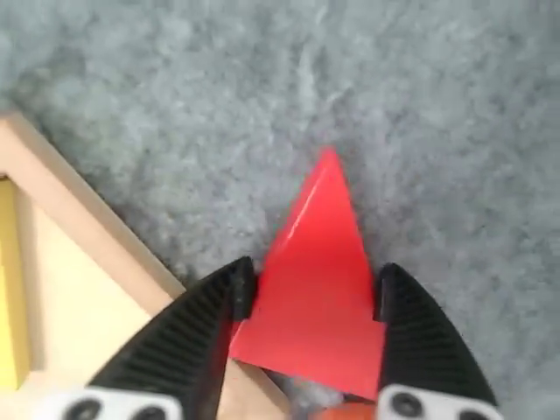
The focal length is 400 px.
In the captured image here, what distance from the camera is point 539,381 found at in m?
0.142

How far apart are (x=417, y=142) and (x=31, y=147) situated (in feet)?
0.329

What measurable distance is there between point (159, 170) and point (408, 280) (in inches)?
2.97

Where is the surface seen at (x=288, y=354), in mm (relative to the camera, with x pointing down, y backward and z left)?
(46, -123, -4)

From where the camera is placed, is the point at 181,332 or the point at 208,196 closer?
the point at 181,332

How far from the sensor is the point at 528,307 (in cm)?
13.0

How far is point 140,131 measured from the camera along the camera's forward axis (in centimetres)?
10.6

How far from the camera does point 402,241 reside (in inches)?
4.74

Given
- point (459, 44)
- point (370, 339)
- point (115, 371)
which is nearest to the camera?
point (115, 371)

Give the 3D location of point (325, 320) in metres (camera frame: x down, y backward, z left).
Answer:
(0.035, -0.120, -0.015)

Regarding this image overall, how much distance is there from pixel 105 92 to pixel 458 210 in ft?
0.338

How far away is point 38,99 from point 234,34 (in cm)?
5.3

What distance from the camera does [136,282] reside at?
0.114 meters

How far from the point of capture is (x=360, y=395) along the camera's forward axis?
13.1 cm

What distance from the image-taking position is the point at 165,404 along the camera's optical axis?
0.237ft

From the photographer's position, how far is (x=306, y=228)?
10.9 centimetres

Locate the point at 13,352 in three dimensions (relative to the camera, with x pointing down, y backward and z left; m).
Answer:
(0.045, -0.122, 0.080)

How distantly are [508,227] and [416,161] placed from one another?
36 millimetres

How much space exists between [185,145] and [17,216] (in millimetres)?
53

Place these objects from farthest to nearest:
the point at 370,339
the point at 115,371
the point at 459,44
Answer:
the point at 370,339 → the point at 459,44 → the point at 115,371

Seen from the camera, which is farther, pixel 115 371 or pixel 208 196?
pixel 208 196

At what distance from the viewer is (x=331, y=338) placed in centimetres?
12.2

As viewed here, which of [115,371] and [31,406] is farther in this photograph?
[31,406]
